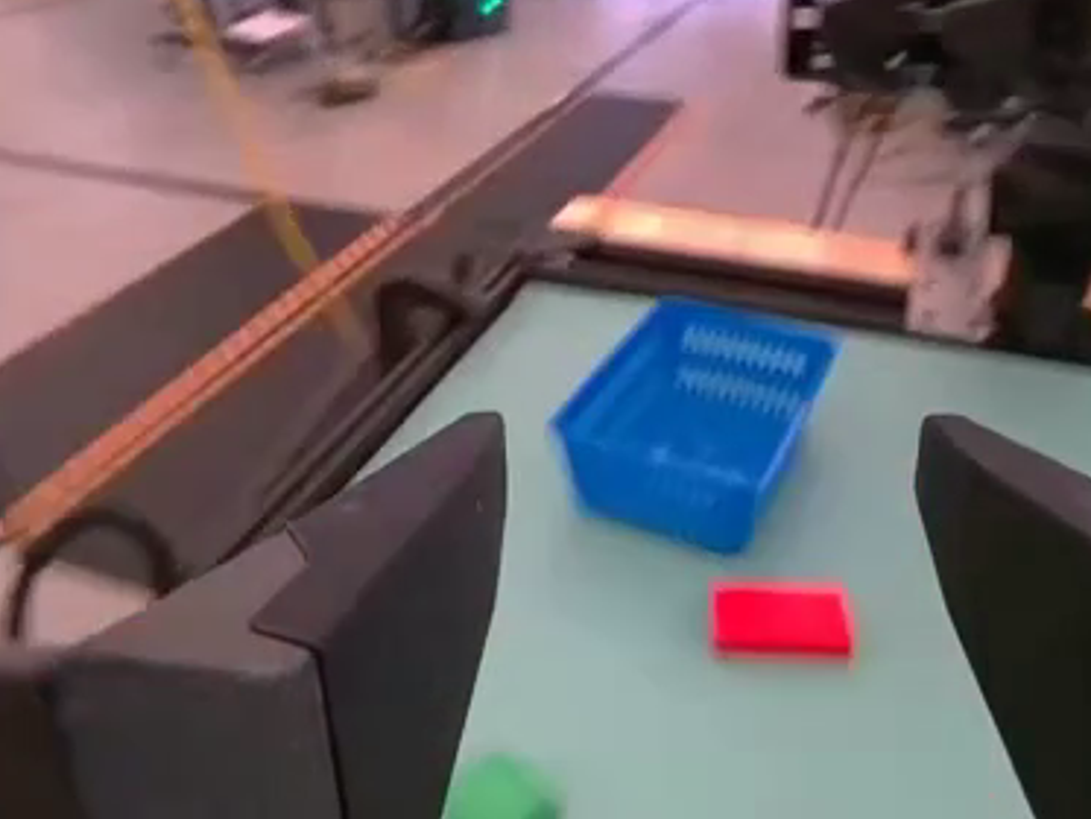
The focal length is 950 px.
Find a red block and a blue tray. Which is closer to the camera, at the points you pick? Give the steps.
Red block: at (779, 621), depth ≈ 41.7 cm
Blue tray: at (691, 419), depth ≈ 55.9 cm
Depths: 41.7 < 55.9
Closer: red block
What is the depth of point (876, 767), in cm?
36.5
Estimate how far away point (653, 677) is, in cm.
40.2
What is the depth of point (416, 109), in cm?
353.4
